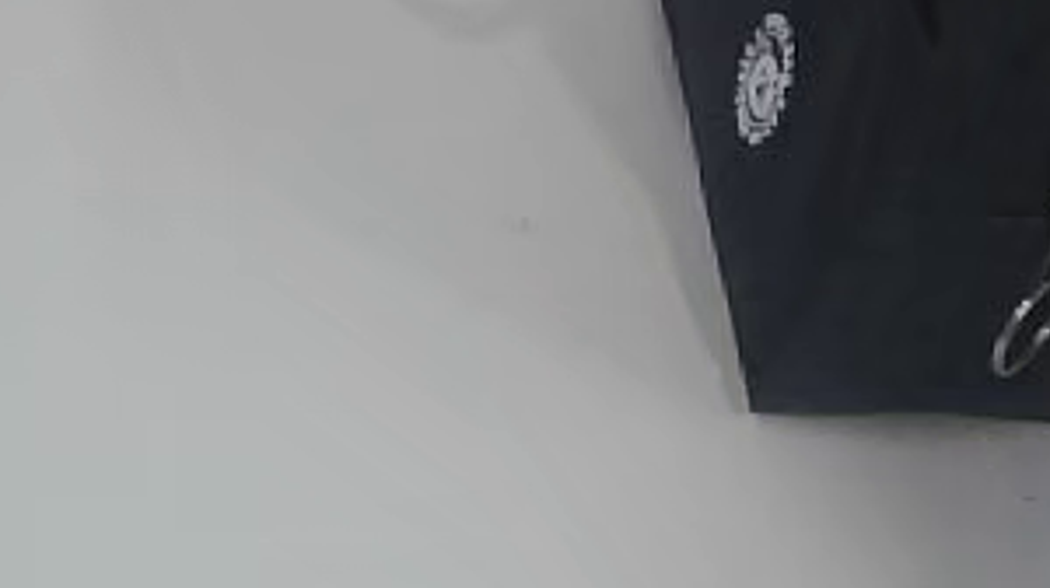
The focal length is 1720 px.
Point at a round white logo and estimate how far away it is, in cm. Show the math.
Pixel: (768, 64)
Edges: (764, 19), (764, 138)
Size in pixels = 138 - 19 = 119 px
Actual size: about 3.3 cm
Depth = focal length * actual size / size in pixels = 1720 * 3.3 / 119 = 47.7 cm
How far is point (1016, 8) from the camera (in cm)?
37.6
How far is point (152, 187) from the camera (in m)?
0.524
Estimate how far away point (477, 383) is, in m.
0.478
